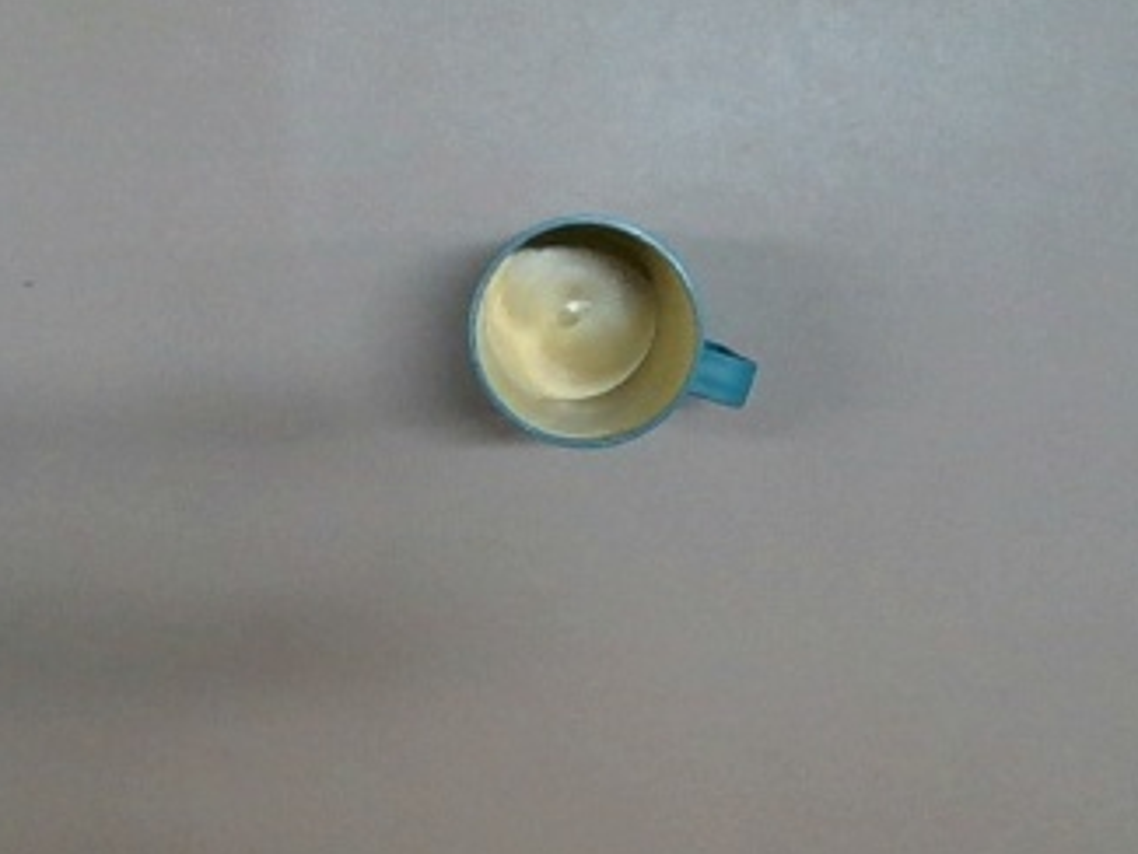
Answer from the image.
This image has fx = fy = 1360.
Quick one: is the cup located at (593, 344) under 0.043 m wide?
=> No.
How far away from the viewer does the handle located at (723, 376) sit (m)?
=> About 0.552 m.
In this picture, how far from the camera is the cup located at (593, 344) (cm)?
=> About 58.0 cm.
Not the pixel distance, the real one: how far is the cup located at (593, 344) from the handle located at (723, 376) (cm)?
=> About 6.0 cm.
